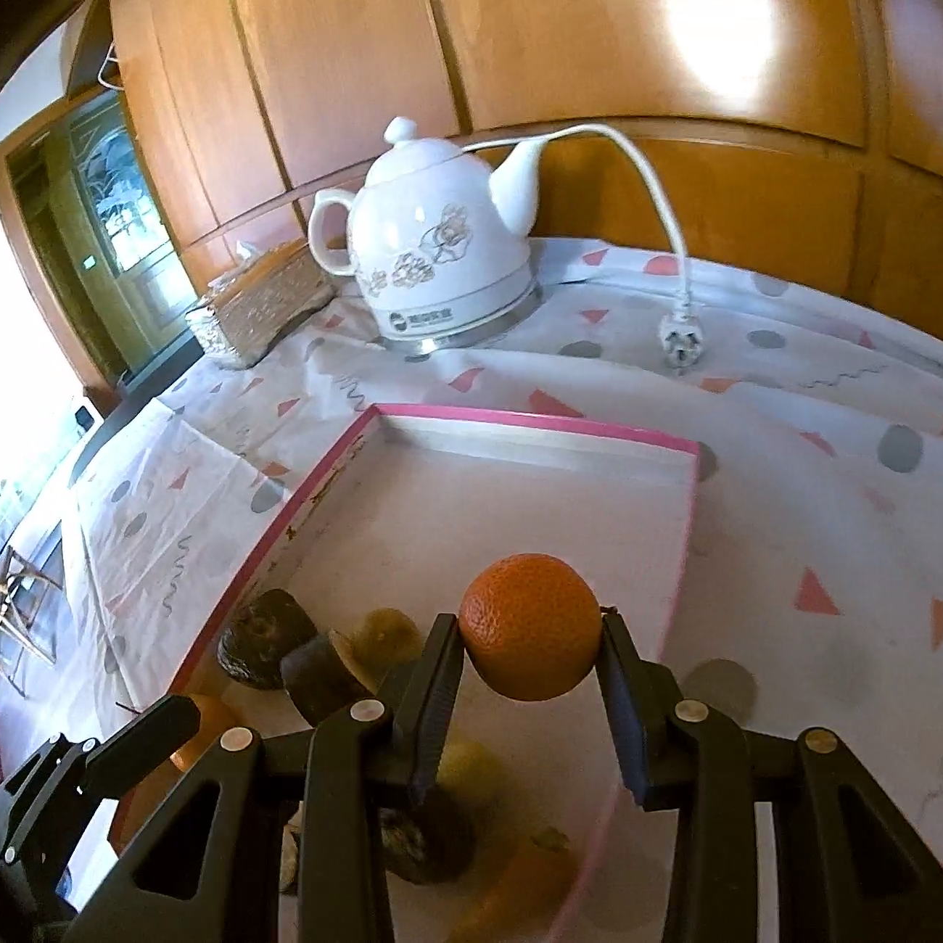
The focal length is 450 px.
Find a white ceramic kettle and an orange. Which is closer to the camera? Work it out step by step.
White ceramic kettle: pixel (438, 224), depth ≈ 26.8 cm
Orange: pixel (531, 616), depth ≈ 10.2 cm
Comparison: 10.2 < 26.8
Closer: orange
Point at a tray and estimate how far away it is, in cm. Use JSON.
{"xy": [422, 495], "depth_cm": 23.4}
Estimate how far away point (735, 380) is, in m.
0.246
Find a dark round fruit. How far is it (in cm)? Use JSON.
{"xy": [273, 623], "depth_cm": 16.8}
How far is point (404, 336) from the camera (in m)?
0.344
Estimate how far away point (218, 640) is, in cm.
17.1
